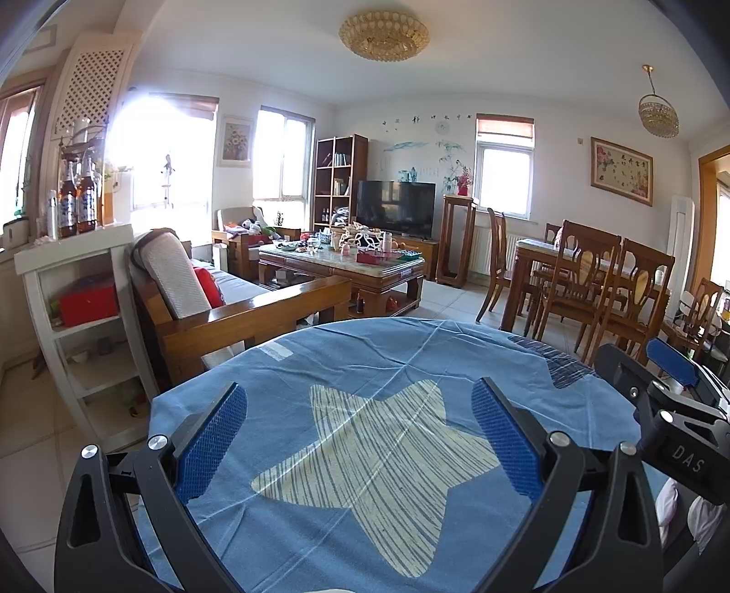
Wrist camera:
Q1. Distance of the point at (276, 117) from the lens?
A. 2.10 m
B. 5.23 m
C. 3.31 m
A1. C

Q2. Depth order question: does the point at (564, 321) come after the point at (393, 191) going away from the camera?
A. Yes
B. No
A2. B

Q3. Which is at a greater distance from the camera, the point at (244, 520) or the point at (502, 164)?
A. the point at (502, 164)
B. the point at (244, 520)
A3. A

Q4. What's the distance from my viewpoint to the point at (439, 539)?
A. 0.04 m
B. 0.07 m
C. 0.13 m
A4. C

